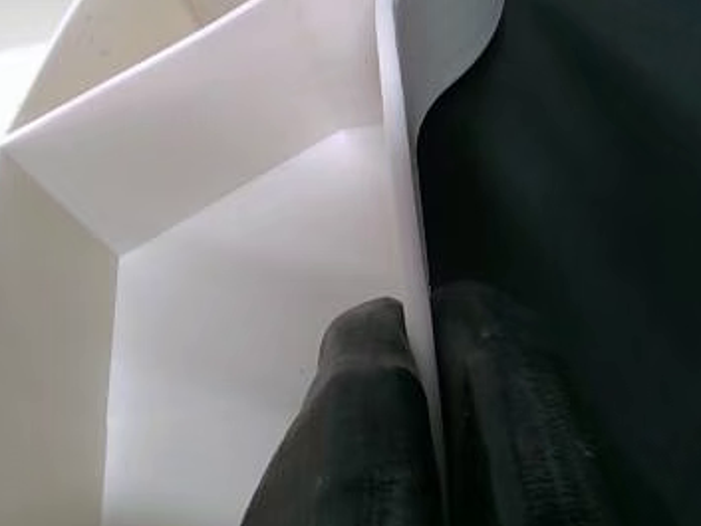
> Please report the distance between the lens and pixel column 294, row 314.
approximately 133mm
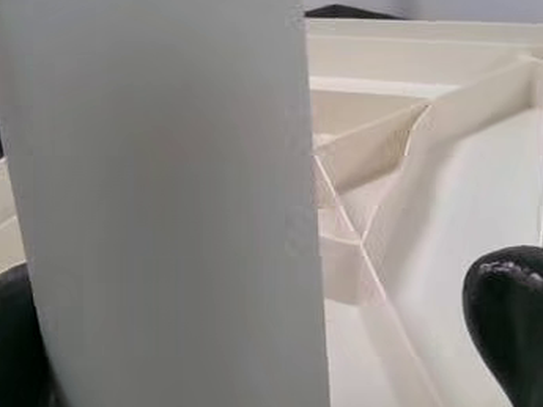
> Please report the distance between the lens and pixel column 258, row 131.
approximately 67mm
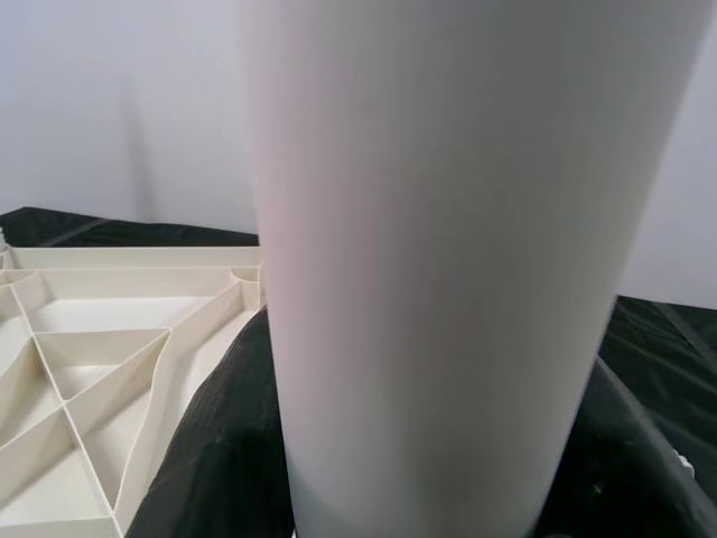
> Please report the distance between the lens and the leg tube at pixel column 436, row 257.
approximately 50mm
